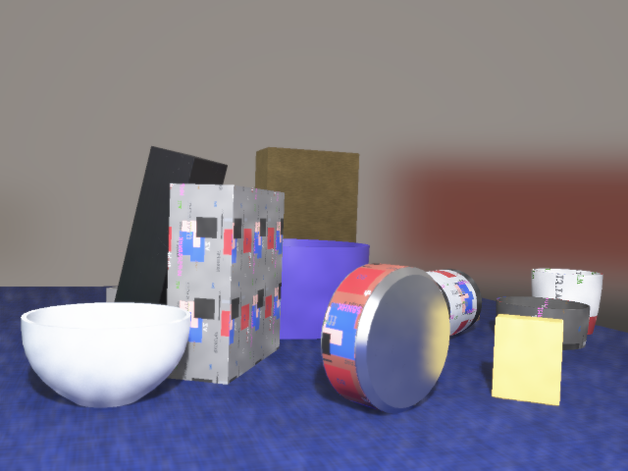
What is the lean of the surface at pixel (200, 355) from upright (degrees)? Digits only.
0
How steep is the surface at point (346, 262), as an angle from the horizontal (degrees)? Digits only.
88
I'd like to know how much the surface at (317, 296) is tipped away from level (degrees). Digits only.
87
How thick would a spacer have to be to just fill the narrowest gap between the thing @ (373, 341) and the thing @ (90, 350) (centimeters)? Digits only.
7.9
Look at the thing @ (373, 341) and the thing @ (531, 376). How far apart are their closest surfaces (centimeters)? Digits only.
3.3
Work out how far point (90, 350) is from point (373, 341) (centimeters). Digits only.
14.9
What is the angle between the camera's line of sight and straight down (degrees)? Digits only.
88
